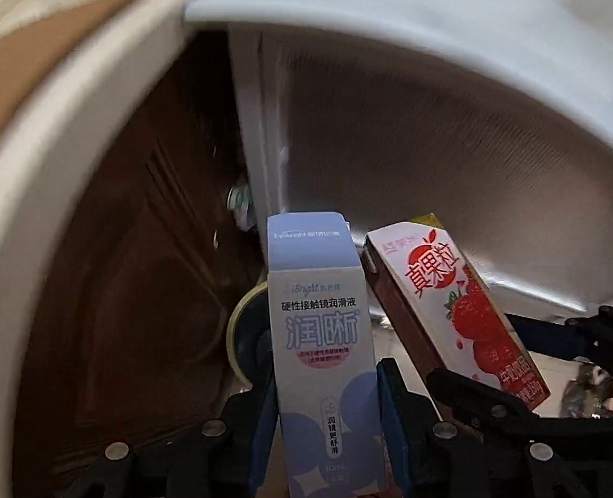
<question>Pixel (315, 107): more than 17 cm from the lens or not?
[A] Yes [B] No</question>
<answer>[A] Yes</answer>
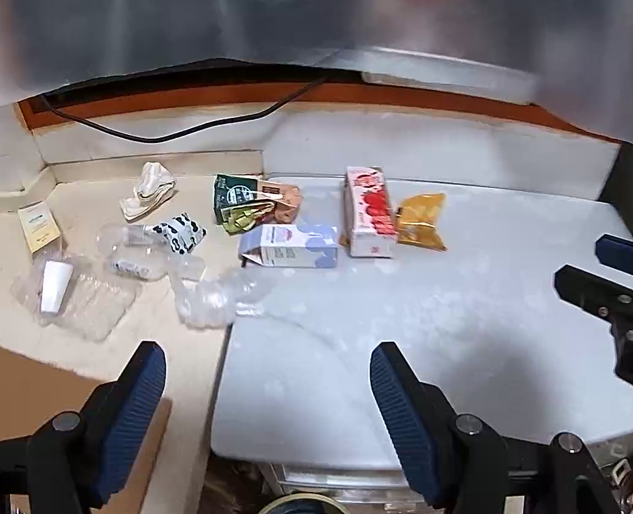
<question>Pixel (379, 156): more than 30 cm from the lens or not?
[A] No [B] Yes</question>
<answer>[B] Yes</answer>
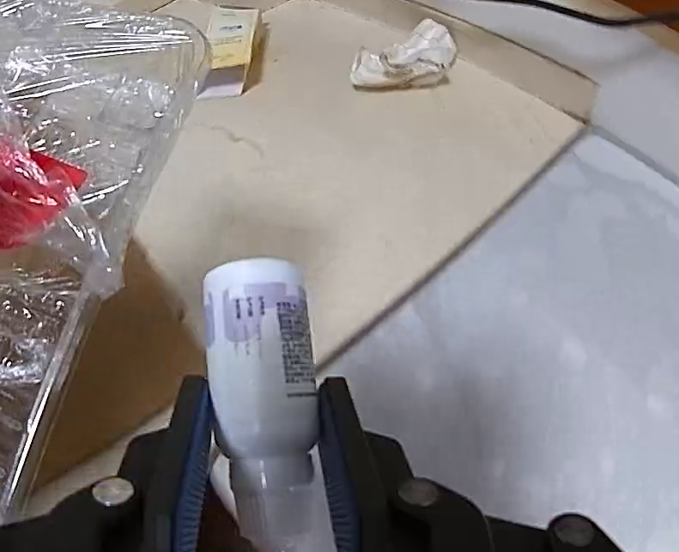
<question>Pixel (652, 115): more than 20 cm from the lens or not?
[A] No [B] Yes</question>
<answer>[B] Yes</answer>
